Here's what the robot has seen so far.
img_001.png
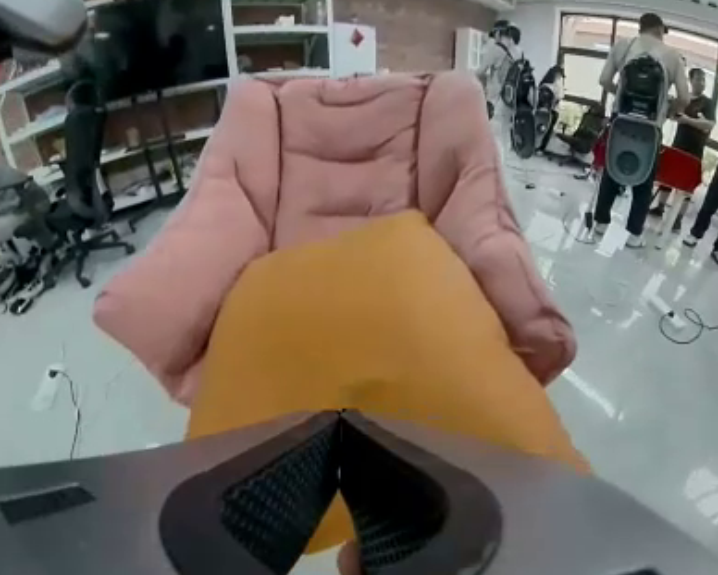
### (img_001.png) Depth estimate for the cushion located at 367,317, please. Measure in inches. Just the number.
10.5

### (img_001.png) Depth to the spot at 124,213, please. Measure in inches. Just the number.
77.1

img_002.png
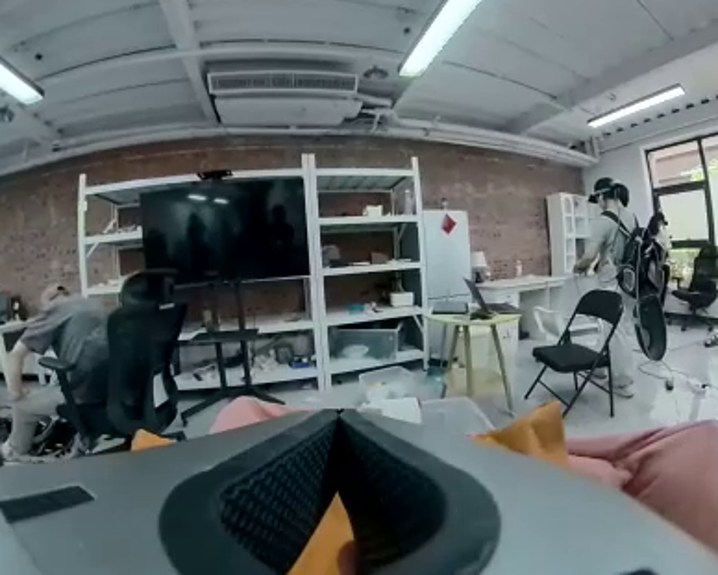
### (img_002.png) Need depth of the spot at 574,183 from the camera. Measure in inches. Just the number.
152.8

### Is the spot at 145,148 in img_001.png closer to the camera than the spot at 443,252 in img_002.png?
yep

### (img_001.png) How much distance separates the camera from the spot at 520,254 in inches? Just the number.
13.9

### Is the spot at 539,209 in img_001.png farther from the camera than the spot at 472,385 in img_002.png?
yep

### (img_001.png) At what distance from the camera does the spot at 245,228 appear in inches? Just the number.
21.0

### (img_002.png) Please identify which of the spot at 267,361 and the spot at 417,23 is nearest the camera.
spot at 417,23

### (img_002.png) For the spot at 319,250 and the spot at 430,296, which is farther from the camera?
spot at 430,296

